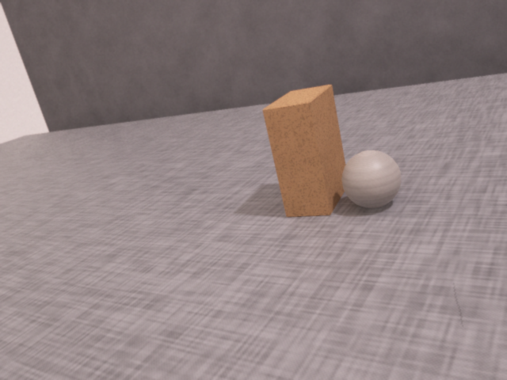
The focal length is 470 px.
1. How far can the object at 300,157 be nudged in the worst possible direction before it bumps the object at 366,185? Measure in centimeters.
0.9
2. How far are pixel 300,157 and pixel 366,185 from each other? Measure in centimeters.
4.8
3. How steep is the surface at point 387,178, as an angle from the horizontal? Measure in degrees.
77
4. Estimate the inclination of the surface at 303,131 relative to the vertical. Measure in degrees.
0
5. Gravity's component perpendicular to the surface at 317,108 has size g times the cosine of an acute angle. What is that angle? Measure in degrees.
90
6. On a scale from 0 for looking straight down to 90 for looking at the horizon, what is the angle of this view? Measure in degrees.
72
